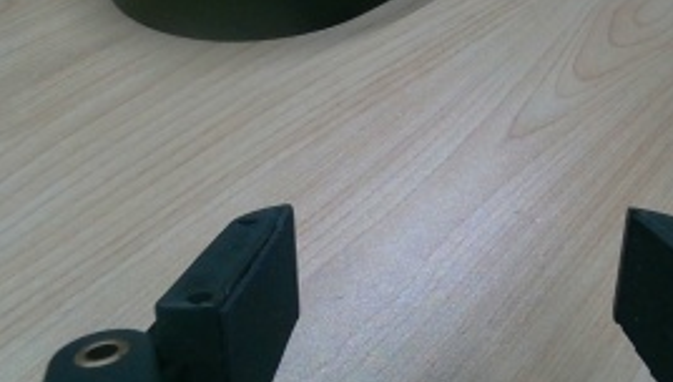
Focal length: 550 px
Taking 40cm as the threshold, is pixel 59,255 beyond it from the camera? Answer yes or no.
No

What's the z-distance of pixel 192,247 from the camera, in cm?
16.4cm

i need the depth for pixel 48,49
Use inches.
9.5in

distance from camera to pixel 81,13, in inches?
10.1in

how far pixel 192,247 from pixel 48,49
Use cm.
13.0cm

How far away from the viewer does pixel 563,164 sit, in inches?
6.8in

